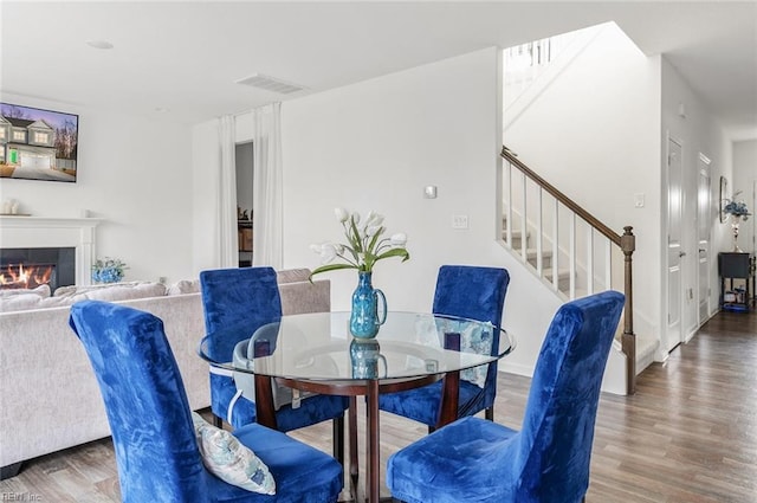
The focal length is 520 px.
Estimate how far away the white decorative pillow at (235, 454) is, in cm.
130.6
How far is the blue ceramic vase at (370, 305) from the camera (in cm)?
205.1
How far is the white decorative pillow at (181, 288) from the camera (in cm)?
298.4
